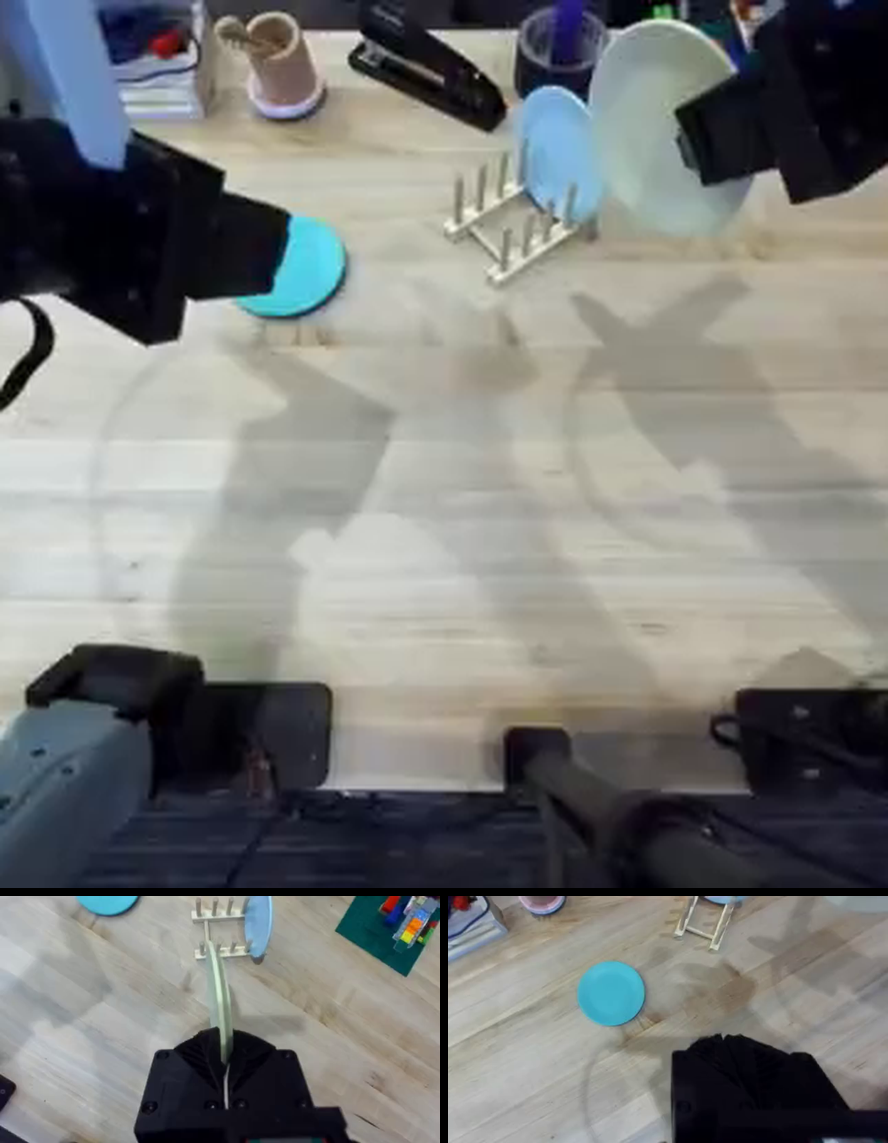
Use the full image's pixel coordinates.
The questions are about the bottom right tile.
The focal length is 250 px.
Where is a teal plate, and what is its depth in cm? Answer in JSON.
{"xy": [610, 993], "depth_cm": 43.5}
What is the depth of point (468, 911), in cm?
40.4
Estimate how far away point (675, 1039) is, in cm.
43.4
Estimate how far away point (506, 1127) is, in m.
0.399
